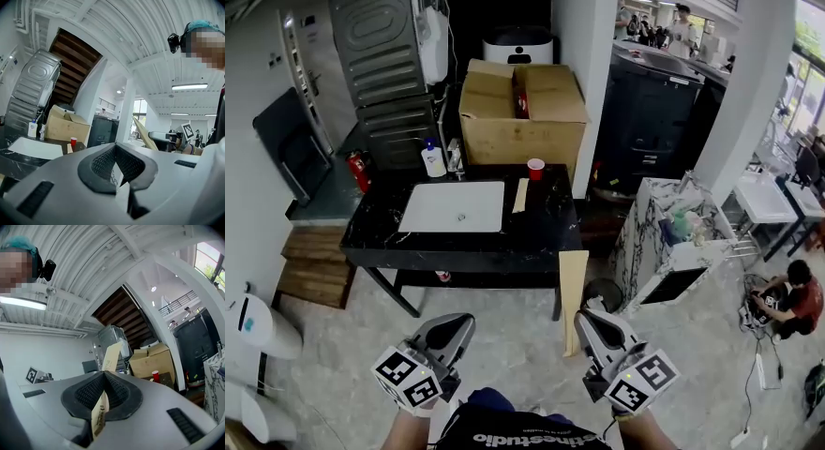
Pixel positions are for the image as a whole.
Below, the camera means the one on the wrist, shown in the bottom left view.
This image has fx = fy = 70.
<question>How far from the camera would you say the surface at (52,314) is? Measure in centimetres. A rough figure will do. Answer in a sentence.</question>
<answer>Its depth is about 153 centimeters.</answer>
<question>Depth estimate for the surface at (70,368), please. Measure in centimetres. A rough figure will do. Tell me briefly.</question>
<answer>Roughly 190 centimeters.</answer>
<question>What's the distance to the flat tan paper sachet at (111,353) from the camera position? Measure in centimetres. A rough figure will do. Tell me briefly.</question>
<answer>Approximately 14 centimeters.</answer>
